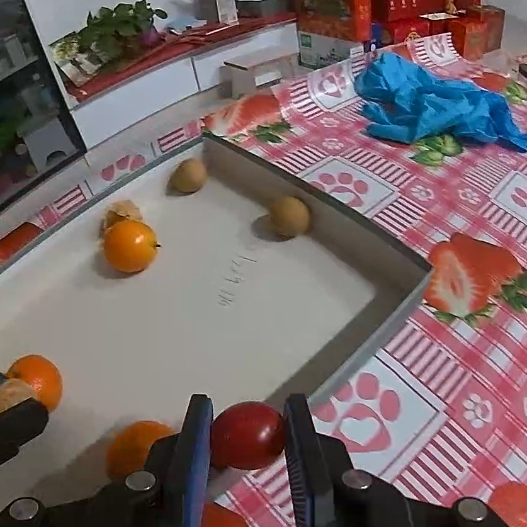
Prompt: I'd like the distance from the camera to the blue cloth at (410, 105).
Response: 32.1cm or so.

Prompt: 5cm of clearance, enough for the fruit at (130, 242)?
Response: yes

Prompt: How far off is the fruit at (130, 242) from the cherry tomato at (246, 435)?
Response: Somewhere around 16.5cm.

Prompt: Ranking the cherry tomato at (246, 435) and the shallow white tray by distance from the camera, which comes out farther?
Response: The shallow white tray lies farther out.

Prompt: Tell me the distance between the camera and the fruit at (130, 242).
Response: Roughly 23.4cm.

